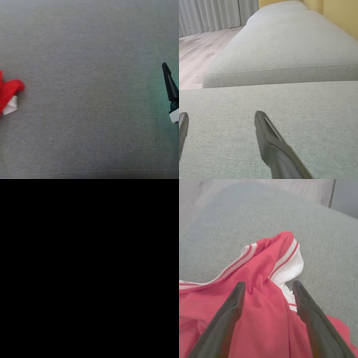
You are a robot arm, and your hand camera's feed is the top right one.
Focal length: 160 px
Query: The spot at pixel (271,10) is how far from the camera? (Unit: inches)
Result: 72.2 in
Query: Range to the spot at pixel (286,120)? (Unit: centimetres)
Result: 24.7 cm
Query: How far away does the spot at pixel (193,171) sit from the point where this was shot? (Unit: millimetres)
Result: 167 mm
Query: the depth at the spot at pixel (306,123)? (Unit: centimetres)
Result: 24.2 cm
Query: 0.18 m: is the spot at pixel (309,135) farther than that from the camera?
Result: yes
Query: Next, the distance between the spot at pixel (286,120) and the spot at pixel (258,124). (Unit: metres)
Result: 0.153 m
